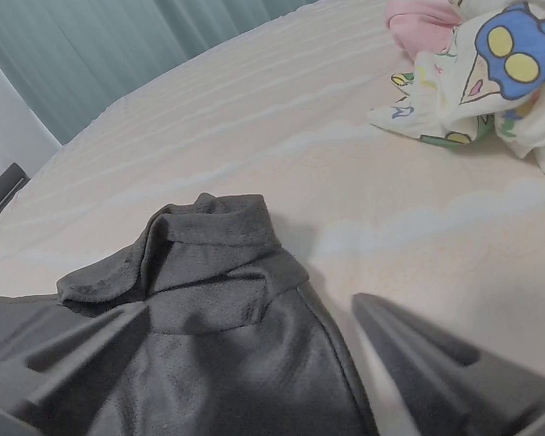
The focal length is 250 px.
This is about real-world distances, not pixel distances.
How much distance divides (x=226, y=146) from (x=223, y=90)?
7.11 inches

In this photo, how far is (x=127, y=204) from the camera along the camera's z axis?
0.720 feet

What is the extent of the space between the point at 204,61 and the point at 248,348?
790 millimetres

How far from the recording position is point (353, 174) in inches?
5.22

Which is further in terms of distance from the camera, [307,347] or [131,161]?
[131,161]

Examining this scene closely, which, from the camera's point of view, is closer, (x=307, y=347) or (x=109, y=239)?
(x=307, y=347)

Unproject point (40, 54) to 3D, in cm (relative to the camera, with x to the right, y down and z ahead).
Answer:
(-167.2, -112.1, 111.1)

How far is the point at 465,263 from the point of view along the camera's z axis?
0.084m

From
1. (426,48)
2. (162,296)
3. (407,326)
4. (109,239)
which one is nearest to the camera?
(407,326)

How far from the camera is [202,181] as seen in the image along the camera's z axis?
0.190 m

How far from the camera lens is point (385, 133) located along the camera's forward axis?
0.466 feet

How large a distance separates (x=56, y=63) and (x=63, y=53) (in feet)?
0.423

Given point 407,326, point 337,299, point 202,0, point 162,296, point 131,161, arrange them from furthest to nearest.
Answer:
point 202,0 > point 131,161 > point 162,296 > point 337,299 > point 407,326

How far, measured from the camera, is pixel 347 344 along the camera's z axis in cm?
8.6

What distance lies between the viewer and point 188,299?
112 mm

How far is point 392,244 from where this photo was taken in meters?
0.101

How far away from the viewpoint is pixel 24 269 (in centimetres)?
23.6

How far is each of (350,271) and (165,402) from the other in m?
0.090

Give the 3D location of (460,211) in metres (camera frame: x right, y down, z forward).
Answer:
(0.080, 0.000, 0.096)

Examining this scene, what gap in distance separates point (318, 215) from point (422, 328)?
68 mm

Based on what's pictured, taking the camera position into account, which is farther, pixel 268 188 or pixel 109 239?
pixel 109 239

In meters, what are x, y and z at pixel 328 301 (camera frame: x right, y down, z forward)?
(0.022, 0.032, 0.097)

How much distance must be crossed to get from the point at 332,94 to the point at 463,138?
12.4cm
